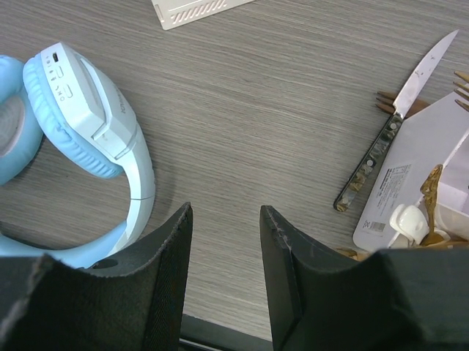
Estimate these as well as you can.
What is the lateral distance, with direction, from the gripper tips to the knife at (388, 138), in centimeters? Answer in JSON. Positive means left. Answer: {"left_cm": -15.9}
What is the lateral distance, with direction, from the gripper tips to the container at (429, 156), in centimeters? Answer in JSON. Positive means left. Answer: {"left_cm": -15.0}
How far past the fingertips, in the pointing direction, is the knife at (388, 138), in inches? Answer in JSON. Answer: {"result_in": 5.2}
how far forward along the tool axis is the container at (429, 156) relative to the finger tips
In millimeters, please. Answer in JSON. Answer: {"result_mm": 66}
